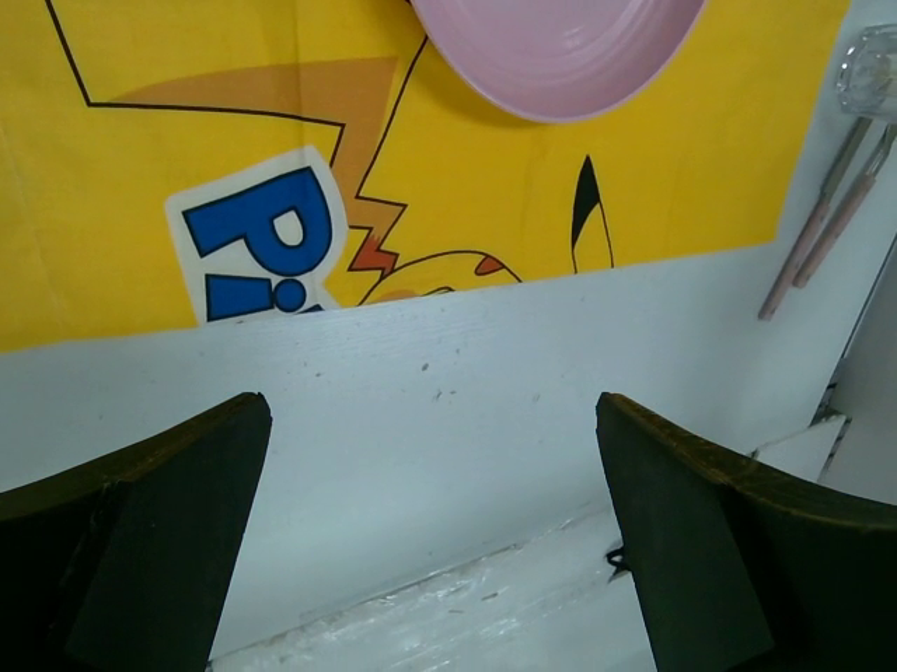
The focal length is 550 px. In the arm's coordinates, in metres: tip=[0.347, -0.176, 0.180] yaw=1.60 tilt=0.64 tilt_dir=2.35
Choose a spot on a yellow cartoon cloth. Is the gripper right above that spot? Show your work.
Yellow cartoon cloth: at (216, 160)
Going straight down, the gripper lands at: (286, 249)
Offset right in the picture ≈ -0.026 m
Offset up in the picture ≈ 0.046 m
Picture right, in the arm's axes = (cos(yaw), sin(yaw)) = (cos(1.60), sin(1.60)) = (-0.029, 1.000)
Picture up, in the arm's axes = (-sin(yaw), cos(yaw)) = (-1.000, -0.029)
Move = offset right × picture right + offset up × picture up = -0.026 × (-0.029, 1.000) + 0.046 × (-1.000, -0.029) = (-0.045, -0.027) m
New position = tip + move = (0.347, -0.176) + (-0.045, -0.027) = (0.302, -0.203) m
Length of the move = √((-0.045)² + (-0.027)²) = 0.052 m
Lined up (within 0.02 m)? 0.052 ≥ 0.02, so no
